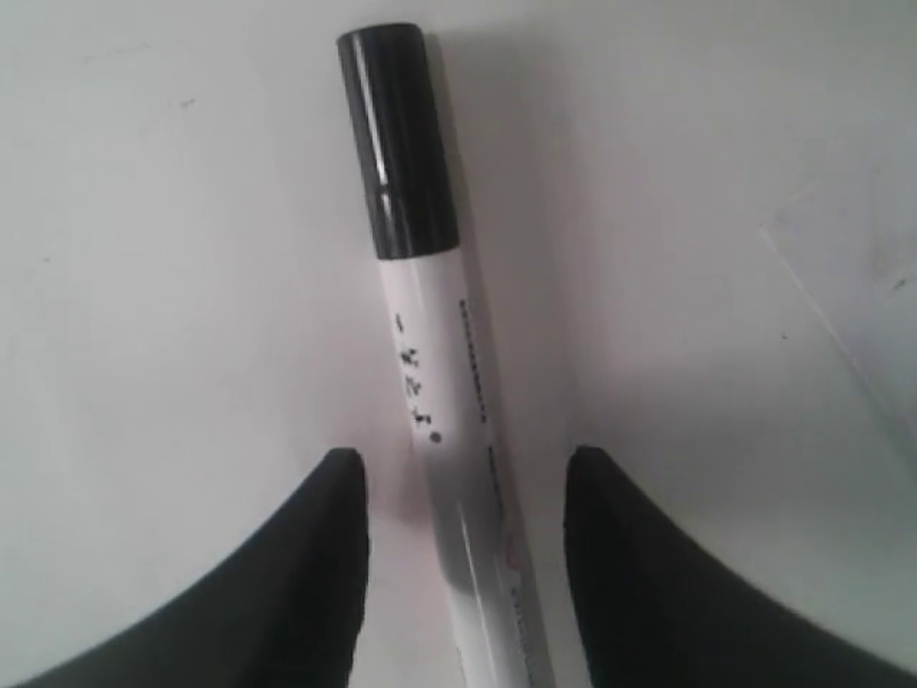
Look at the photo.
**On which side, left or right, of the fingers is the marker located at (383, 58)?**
left

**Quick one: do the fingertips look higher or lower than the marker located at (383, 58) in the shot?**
lower

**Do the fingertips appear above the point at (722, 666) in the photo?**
yes

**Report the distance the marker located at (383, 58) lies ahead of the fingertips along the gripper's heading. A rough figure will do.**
roughly 1cm

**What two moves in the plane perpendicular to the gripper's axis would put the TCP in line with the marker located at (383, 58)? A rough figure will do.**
left by 1cm / up by 7cm

